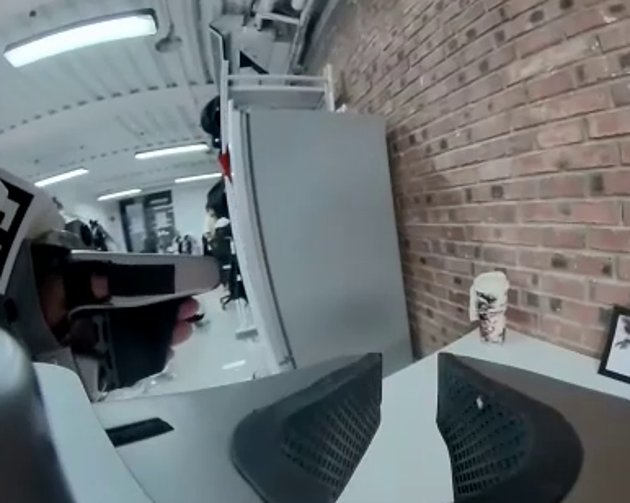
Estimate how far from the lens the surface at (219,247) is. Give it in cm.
around 358 centimetres
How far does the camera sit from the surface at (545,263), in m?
around 0.39 metres
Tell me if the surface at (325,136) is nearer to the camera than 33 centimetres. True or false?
false
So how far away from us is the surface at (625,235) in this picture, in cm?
around 21 centimetres
